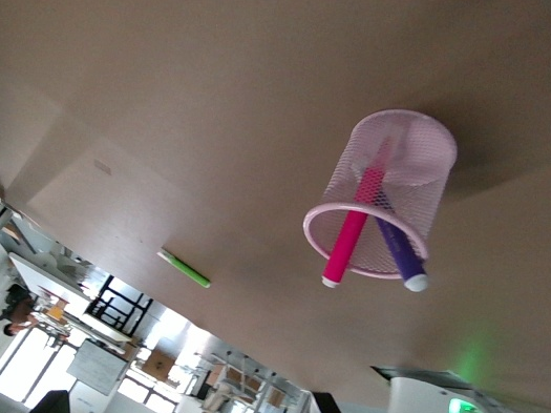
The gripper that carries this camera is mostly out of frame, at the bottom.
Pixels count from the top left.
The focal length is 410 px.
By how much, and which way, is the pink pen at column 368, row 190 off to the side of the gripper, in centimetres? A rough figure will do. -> 11 to the right
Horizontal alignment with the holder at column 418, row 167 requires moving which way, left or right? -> right
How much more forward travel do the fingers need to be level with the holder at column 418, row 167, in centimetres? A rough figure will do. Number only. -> 14
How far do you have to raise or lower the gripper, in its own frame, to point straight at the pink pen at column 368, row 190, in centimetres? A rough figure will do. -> 9 up
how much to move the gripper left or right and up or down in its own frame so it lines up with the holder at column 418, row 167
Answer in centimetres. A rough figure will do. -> 15 to the right, 11 up
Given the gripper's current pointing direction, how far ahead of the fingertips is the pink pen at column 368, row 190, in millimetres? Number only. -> 126
